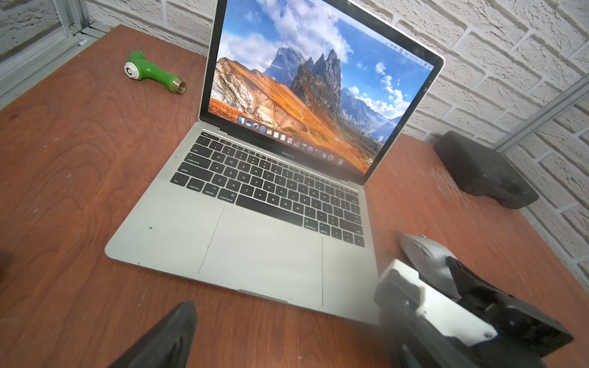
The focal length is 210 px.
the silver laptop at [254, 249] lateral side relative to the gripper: left
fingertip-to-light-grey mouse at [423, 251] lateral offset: right: 8 inches
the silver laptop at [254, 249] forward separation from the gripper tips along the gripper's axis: 5 inches
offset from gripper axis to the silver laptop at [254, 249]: left: 2 inches; down: 3 inches
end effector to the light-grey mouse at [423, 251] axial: 7 inches
